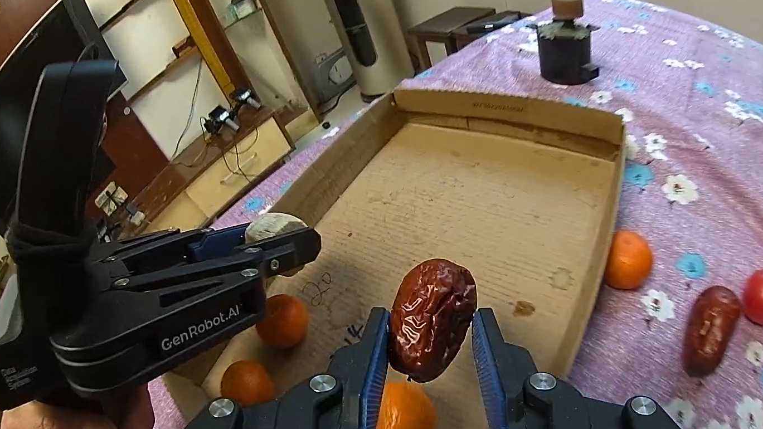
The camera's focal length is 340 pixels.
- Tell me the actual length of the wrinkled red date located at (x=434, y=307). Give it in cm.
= 4.2
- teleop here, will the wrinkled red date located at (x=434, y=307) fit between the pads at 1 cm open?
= no
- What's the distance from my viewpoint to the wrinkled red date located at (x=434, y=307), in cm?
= 11.2
